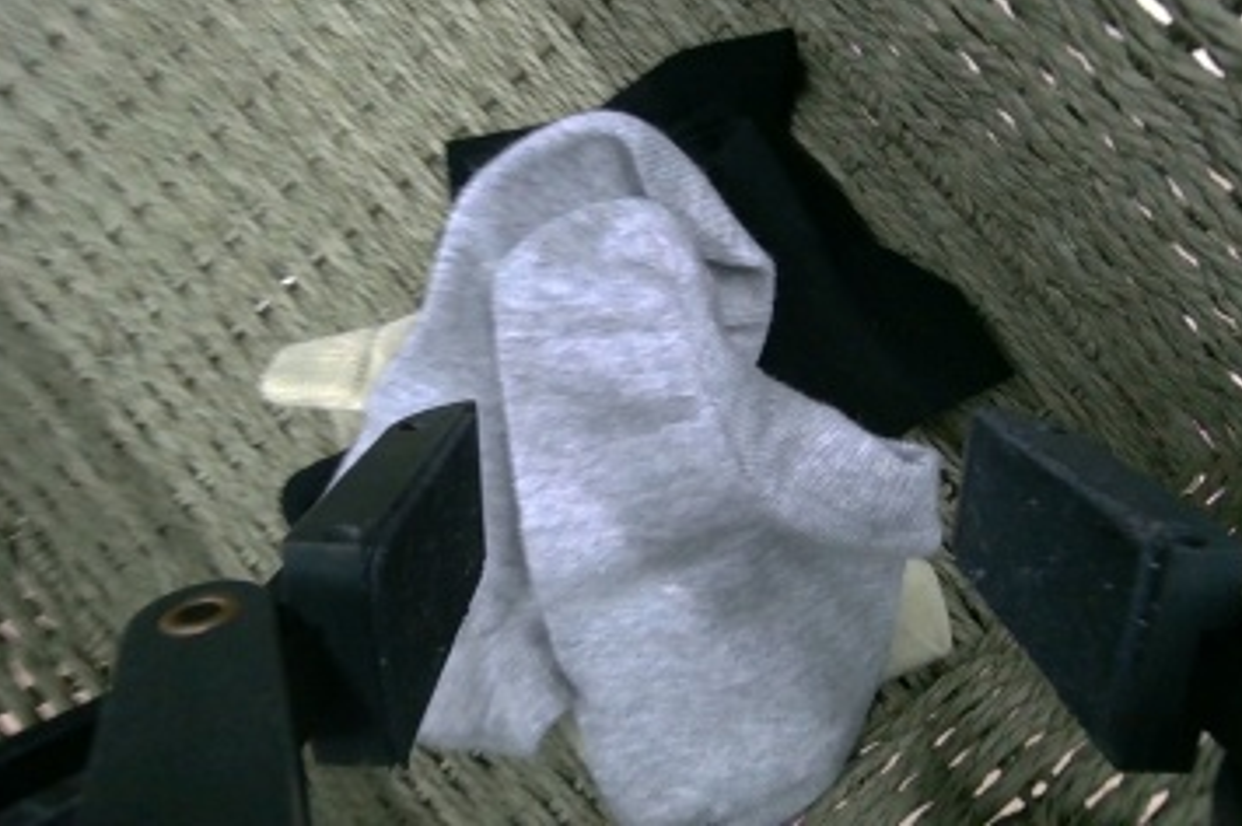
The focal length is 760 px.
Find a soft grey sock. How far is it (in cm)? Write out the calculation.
Pixel: (729, 519)
Edges: (522, 535), (934, 476)
Size in pixels = sqrt((934 - 522)^2 + (535 - 476)^2) = 416 px
Physical size ≈ 7.4 cm
Distance from the camera = focal length * physical size / size in pixels = 760 * 7.4 / 416 = 13.5 cm
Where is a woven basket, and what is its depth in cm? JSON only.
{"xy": [1114, 148], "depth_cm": 12.9}
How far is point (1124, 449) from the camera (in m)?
0.184
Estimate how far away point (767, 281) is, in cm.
15.7
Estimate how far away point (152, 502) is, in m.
0.208
